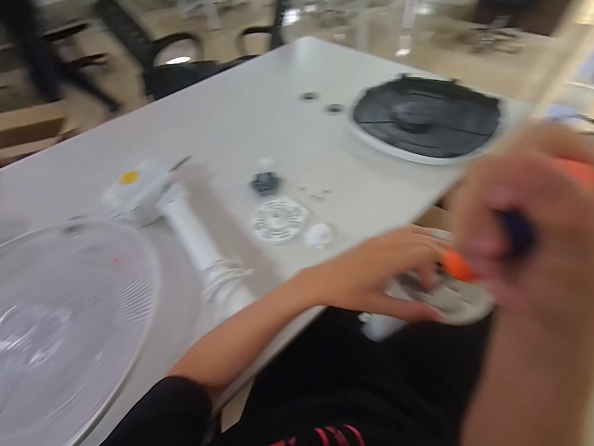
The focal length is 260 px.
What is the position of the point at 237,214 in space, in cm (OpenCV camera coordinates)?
(-18.8, -2.6, 80.6)

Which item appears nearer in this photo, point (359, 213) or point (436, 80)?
point (359, 213)

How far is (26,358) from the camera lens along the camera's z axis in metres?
0.418

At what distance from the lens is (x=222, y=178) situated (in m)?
0.760

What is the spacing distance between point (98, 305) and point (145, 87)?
1.862 metres

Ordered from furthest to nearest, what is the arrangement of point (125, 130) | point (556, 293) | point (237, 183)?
point (125, 130) > point (237, 183) > point (556, 293)

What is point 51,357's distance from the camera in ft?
1.424

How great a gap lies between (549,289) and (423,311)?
134 millimetres

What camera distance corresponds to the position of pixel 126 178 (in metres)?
0.573

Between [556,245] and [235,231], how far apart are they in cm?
77.6

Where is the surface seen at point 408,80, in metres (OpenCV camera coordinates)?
(0.383, -0.490, 0.882)

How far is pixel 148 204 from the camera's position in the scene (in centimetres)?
56.8

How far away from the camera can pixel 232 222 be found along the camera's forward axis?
2.634 feet

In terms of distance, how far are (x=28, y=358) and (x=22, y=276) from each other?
0.763 ft

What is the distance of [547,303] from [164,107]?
4.154 ft

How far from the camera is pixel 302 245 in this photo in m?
0.537

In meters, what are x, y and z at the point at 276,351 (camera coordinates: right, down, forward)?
(-0.035, 0.218, 0.438)

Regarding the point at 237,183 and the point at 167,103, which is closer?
the point at 237,183

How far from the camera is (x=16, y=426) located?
35.9 centimetres

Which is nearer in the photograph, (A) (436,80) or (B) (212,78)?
(A) (436,80)

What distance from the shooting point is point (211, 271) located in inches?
17.61

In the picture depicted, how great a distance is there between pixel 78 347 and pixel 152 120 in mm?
904

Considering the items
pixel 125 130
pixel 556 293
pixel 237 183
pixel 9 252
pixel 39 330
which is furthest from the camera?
pixel 125 130
